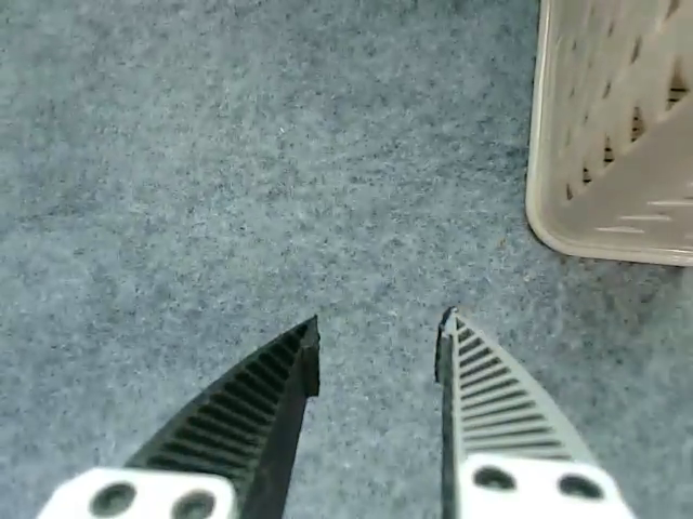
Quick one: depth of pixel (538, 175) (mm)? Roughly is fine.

178 millimeters

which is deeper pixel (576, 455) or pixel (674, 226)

Pixel (674, 226)

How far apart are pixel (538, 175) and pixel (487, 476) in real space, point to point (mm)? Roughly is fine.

130 millimeters

